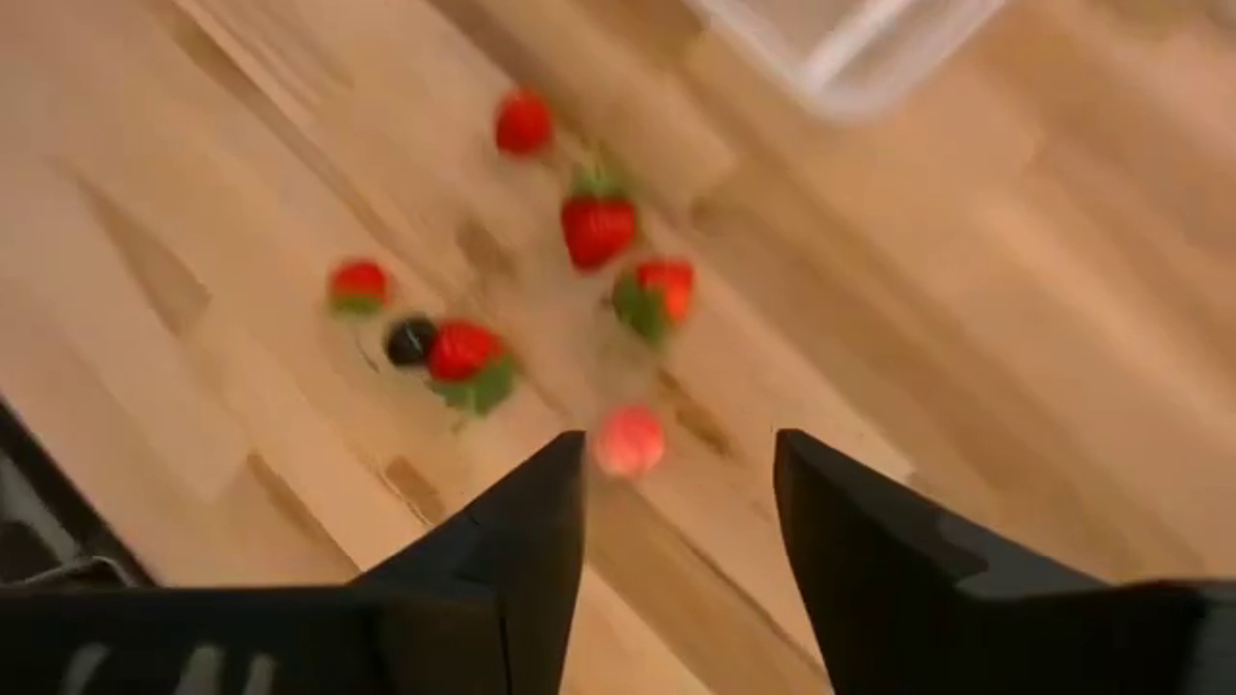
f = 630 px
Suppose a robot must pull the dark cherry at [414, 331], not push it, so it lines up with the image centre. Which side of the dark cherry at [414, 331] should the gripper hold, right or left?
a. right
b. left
a. right
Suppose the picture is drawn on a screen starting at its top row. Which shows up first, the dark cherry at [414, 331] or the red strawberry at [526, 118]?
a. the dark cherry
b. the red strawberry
b. the red strawberry
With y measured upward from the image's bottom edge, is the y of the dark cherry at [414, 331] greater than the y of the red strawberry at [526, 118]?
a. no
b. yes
a. no
